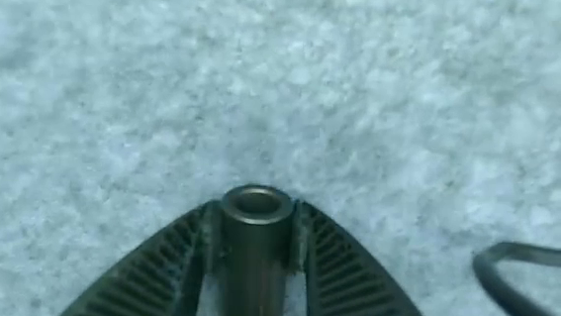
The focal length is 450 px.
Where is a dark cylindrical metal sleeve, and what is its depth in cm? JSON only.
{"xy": [256, 213], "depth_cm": 11.5}
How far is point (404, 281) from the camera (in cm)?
12.8
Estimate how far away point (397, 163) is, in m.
0.112
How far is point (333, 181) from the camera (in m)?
0.115
